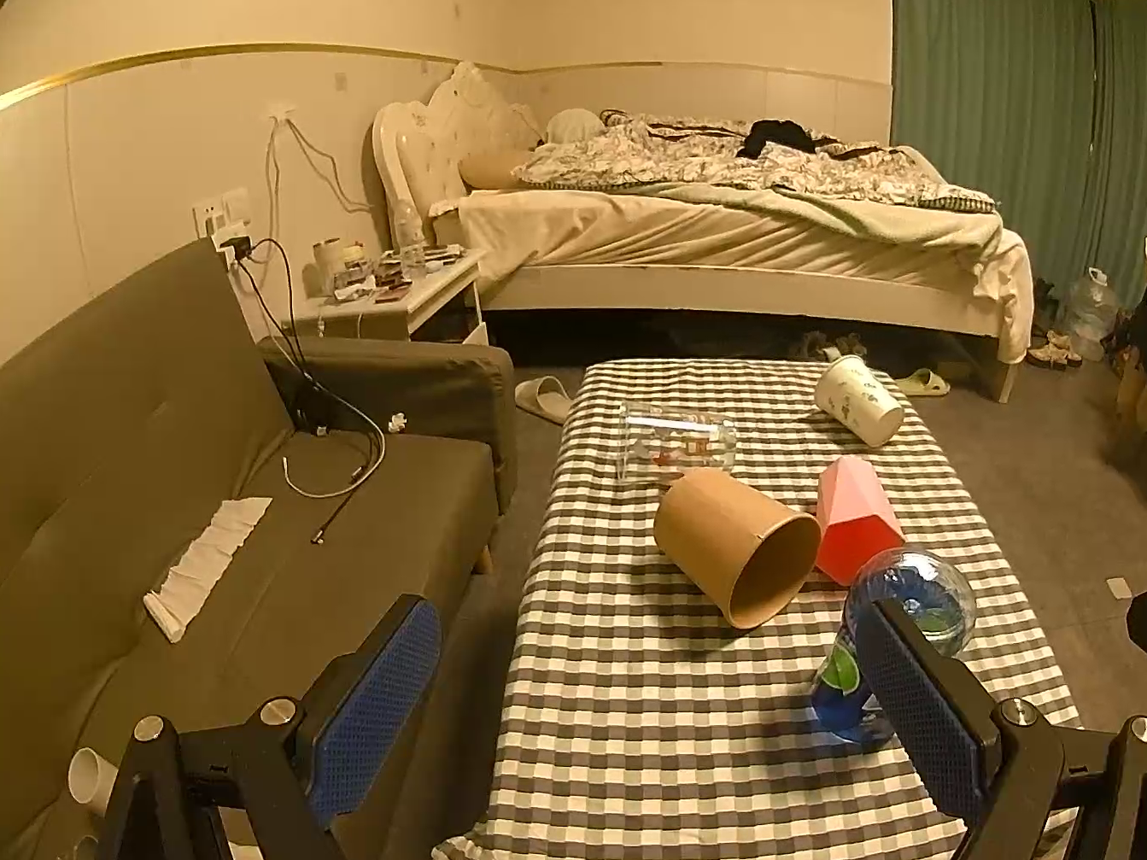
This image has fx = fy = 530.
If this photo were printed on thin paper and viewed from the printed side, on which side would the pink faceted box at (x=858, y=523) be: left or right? right
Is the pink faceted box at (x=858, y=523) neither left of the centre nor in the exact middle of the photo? yes
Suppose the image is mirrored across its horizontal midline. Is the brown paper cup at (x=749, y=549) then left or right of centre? right
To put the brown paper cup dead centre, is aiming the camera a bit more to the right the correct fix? yes
